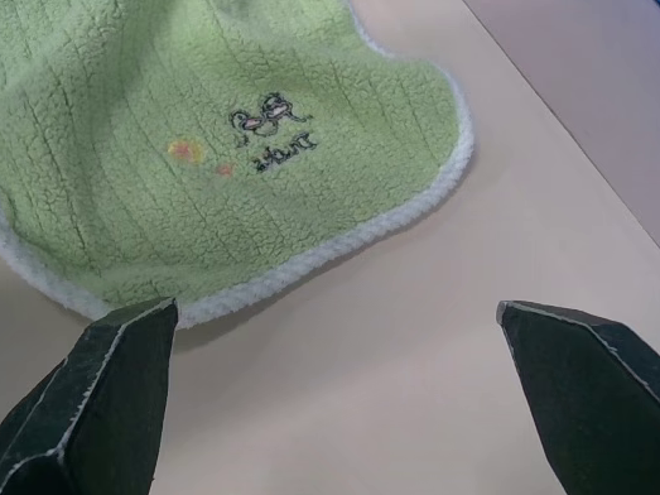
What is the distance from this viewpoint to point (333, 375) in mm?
192

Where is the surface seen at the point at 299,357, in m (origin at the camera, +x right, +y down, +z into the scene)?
(-0.012, 0.042, 0.191)

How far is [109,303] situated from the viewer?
0.572 feet

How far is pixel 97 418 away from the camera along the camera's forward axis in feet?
0.199

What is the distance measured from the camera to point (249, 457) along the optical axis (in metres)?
0.168

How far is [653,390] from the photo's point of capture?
0.212 feet

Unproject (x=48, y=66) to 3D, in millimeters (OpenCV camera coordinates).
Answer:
(-121, -78, 209)

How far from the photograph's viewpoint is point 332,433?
0.181m

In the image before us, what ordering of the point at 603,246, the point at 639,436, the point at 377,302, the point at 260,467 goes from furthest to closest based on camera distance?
the point at 603,246 → the point at 377,302 → the point at 260,467 → the point at 639,436

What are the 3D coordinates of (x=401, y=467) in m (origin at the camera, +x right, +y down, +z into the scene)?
(0.026, 0.080, 0.180)

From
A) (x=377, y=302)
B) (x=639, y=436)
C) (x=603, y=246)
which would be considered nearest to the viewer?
(x=639, y=436)

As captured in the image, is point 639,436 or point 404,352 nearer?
point 639,436

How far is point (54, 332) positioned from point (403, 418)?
0.130 metres

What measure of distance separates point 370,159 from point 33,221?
0.483ft

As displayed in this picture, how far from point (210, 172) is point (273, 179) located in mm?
27

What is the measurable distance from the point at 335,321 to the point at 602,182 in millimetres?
187

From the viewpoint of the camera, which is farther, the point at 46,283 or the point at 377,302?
the point at 377,302

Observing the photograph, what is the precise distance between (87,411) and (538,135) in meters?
0.286

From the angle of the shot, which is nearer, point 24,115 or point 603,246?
point 24,115

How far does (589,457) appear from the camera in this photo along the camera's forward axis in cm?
7.6

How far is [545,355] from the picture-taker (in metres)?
0.088

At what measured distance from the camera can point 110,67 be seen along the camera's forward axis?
0.216 m

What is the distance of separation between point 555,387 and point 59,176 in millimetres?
185
